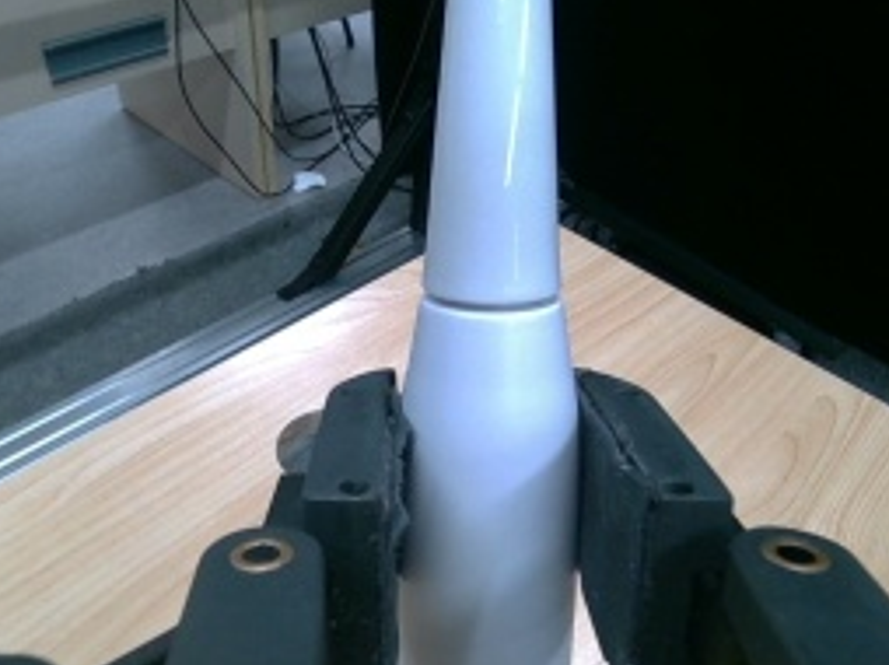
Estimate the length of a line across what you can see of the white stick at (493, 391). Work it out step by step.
True size ≈ 2.0 cm
Endpoints: (407, 390), (571, 393)
Apparent size = √((571 - 407)² + (393 - 390)²) = 164 px
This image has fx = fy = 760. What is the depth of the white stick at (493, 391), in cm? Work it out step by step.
Distance = focal length · true size / apparent size = 760 · 2.0 / 164 = 9.3 cm
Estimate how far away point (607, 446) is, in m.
0.087
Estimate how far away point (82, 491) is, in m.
0.353
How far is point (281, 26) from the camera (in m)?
1.442
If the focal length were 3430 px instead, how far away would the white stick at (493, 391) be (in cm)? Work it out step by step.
Distance = focal length · true size / apparent size = 3430 · 2.0 / 164 = 41.8 cm
